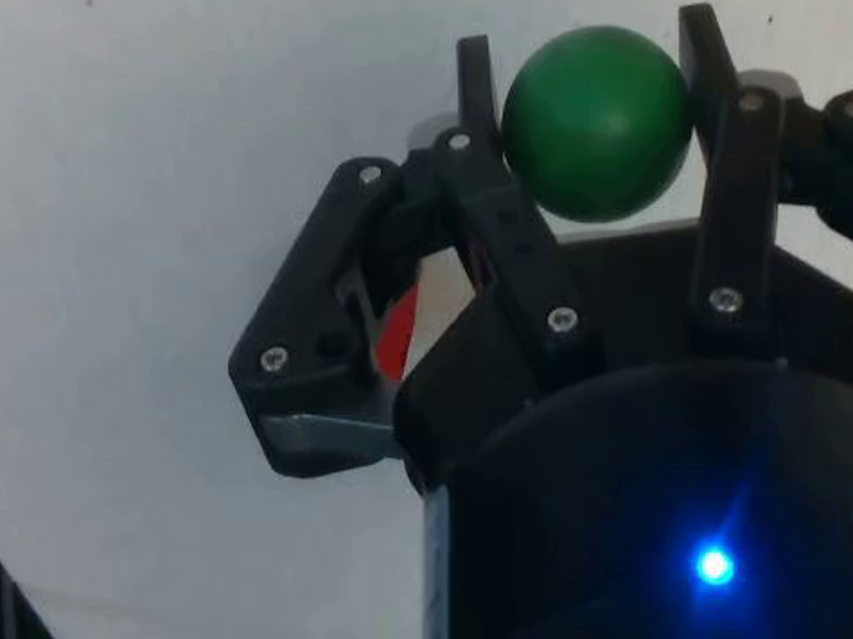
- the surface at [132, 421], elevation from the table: 0.0 inches
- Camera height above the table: 15.0 inches
